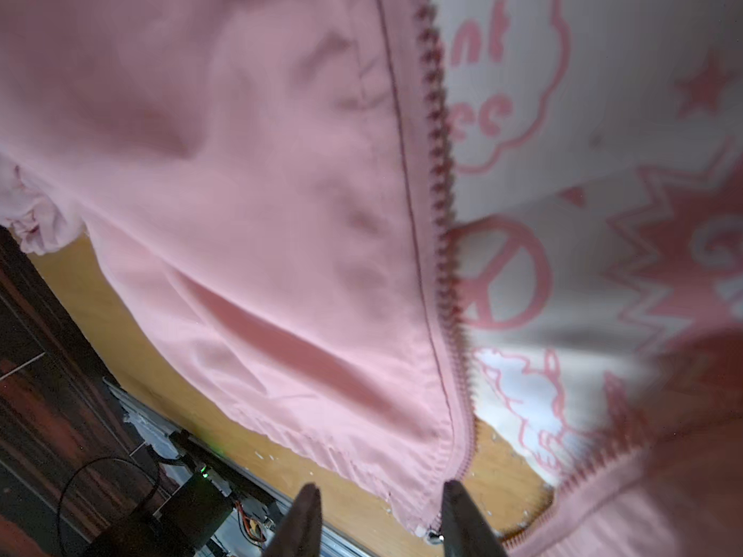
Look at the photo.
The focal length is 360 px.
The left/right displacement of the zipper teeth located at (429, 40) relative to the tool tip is 1.2 cm right.
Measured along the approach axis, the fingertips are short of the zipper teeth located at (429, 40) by 2.4 cm.
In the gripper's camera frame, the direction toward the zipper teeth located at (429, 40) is up.
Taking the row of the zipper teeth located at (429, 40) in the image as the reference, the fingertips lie below it.
